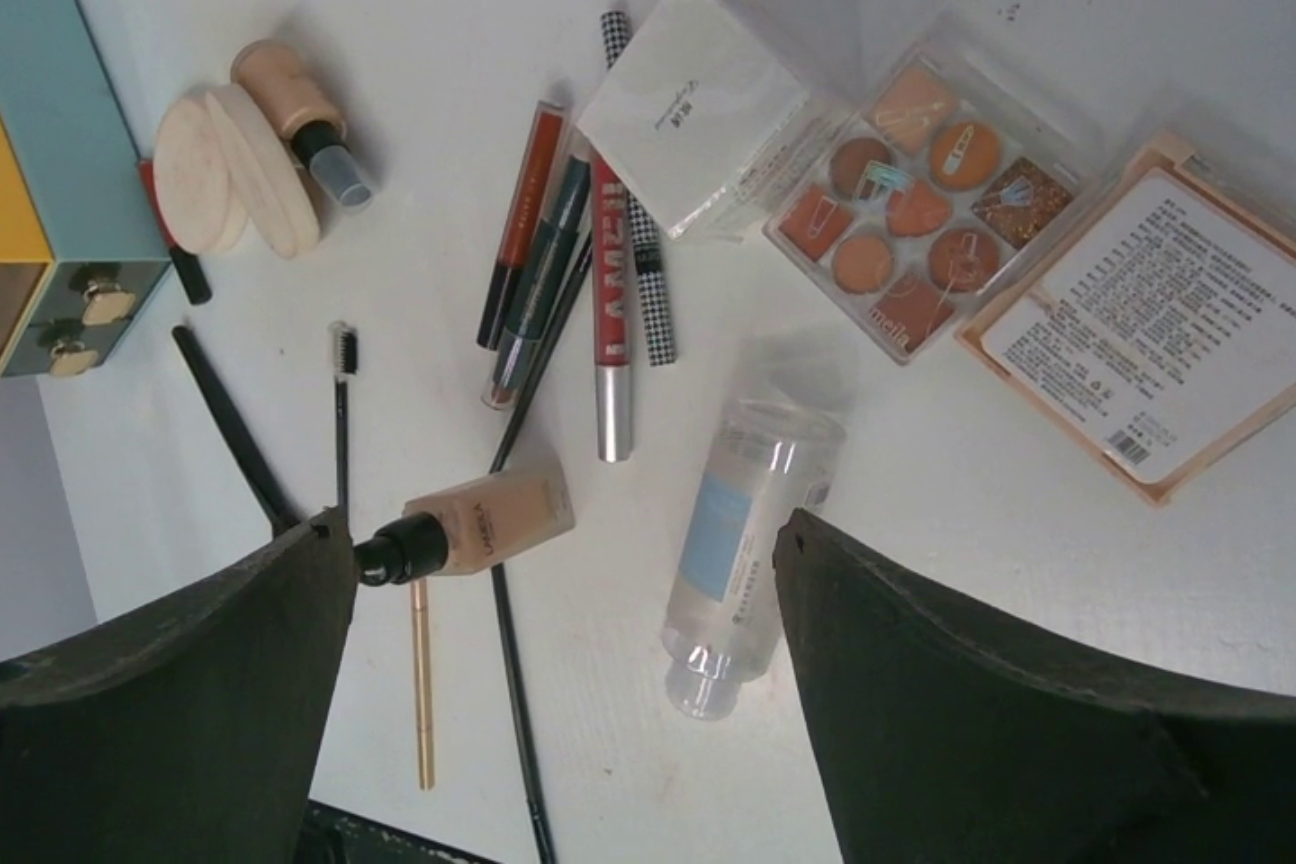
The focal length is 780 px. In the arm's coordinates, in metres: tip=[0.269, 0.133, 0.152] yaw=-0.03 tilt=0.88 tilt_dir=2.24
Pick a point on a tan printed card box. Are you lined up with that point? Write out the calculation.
Tan printed card box: at (1163, 324)
Going straight down, the gripper lands at: (832, 396)
Gap right in the image ≈ 0.087 m
Gap up in the image ≈ 0.032 m
Image right, in the arm's axes = (cos(yaw), sin(yaw)) = (cos(-0.03), sin(-0.03)) = (1.000, -0.030)
Image up, in the arm's axes = (-sin(yaw), cos(yaw)) = (0.030, 1.000)
Move = gap right · image right + gap up · image up = 0.087 · (1.000, -0.030) + 0.032 · (0.030, 1.000) = (0.088, 0.029) m
Target = tip + move = (0.269, 0.133) + (0.088, 0.029) = (0.357, 0.162) m
Length of the move = √(0.088² + 0.029²) = 0.093 m
Lined up (within 0.02 m)? 0.093 ≥ 0.02, so no
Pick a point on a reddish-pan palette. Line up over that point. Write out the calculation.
Reddish-pan palette: at (920, 200)
Going straight down, the gripper lands at: (832, 396)
Gap right in the image ≈ 0.023 m
Gap up in the image ≈ 0.063 m
Image right, in the arm's axes = (cos(yaw), sin(yaw)) = (cos(-0.03), sin(-0.03)) = (1.000, -0.030)
Image up, in the arm's axes = (-sin(yaw), cos(yaw)) = (0.030, 1.000)
Move = gap right · image right + gap up · image up = 0.023 · (1.000, -0.030) + 0.063 · (0.030, 1.000) = (0.025, 0.062) m
Target = tip + move = (0.269, 0.133) + (0.025, 0.062) = (0.294, 0.195) m
Length of the move = √(0.025² + 0.062²) = 0.067 m
Already lined up (within 0.02 m)? 0.067 ≥ 0.02, so no
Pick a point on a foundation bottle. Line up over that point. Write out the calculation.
Foundation bottle: at (479, 526)
Going straight down, the gripper lands at: (832, 396)
Gap right in the image ≈ -0.111 m
Gap up in the image ≈ -0.056 m
Image right, in the arm's axes = (cos(yaw), sin(yaw)) = (cos(-0.03), sin(-0.03)) = (1.000, -0.030)
Image up, in the arm's axes = (-sin(yaw), cos(yaw)) = (0.030, 1.000)
Move = gap right · image right + gap up · image up = -0.111 · (1.000, -0.030) + (-0.056) · (0.030, 1.000) = (-0.113, -0.053) m
Target = tip + move = (0.269, 0.133) + (-0.113, -0.053) = (0.156, 0.080) m
Length of the move = √((-0.113)² + (-0.053)²) = 0.125 m
Already lined up (within 0.02 m)? 0.125 ≥ 0.02, so no
